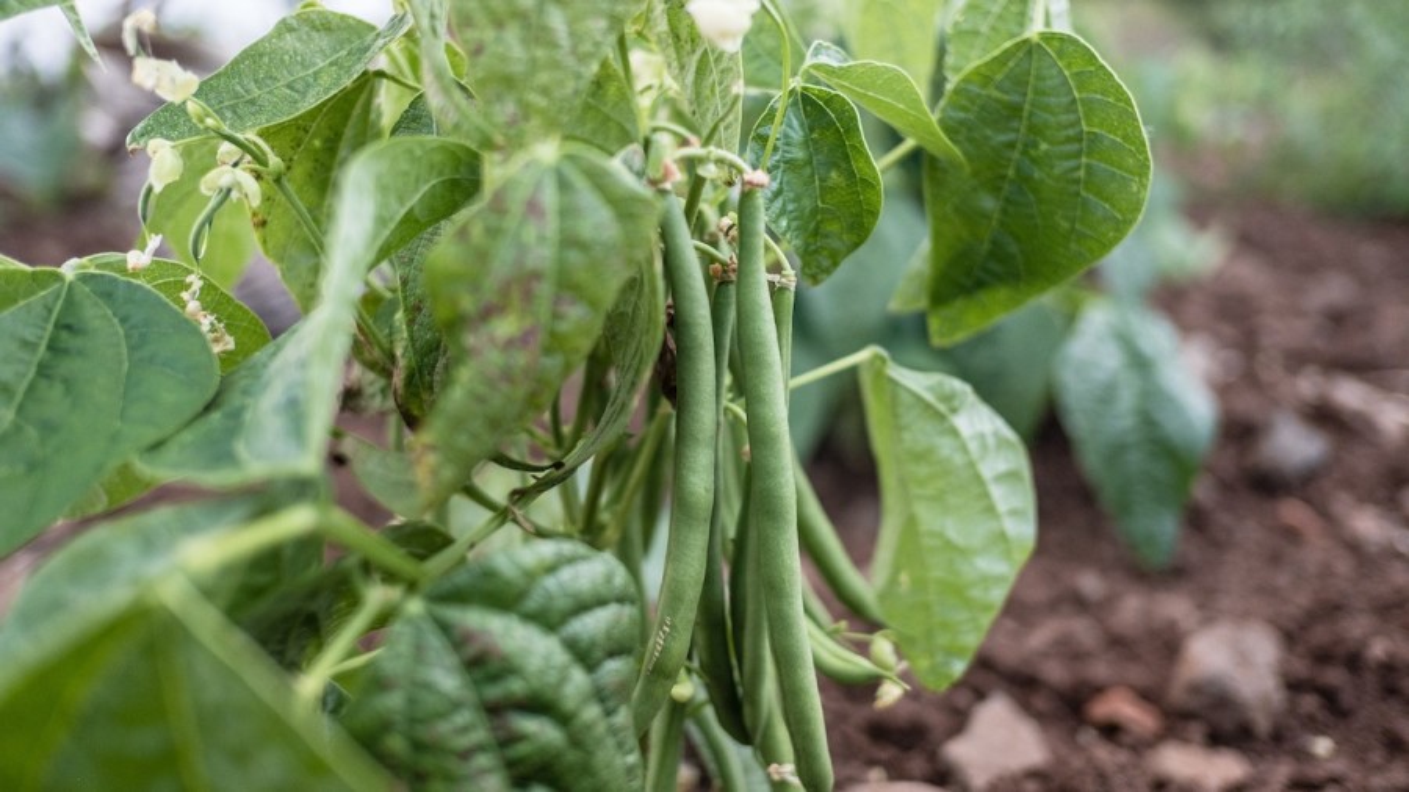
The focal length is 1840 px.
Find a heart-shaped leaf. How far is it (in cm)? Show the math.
Position in the image: (526, 301)
Endpoints: (426, 498), (601, 157)
Apparent size = sqrt((601 - 426)**2 + (498 - 157)**2) = 383 px
Actual size ~ 8.0 cm
Distance from the camera = focal length * actual size / apparent size = 1840 * 8.0 / 383 = 38.4 cm
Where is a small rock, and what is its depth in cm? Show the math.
Position in the image: (1231, 676)
Endpoints: (1185, 639), (1276, 716)
Apparent size = sqrt((1276 - 1185)**2 + (716 - 639)**2) = 119 px
Actual size ~ 4.7 cm
Distance from the camera = focal length * actual size / apparent size = 1840 * 4.7 / 119 = 72.7 cm
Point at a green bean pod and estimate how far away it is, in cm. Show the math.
Position in the image: (688, 471)
Endpoints: (641, 730), (678, 199)
Apparent size = sqrt((678 - 641)**2 + (730 - 199)**2) = 532 px
Actual size ~ 12.8 cm
Distance from the camera = focal length * actual size / apparent size = 1840 * 12.8 / 532 = 44.3 cm
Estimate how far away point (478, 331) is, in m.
0.382
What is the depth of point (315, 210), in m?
0.534
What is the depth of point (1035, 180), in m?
0.539
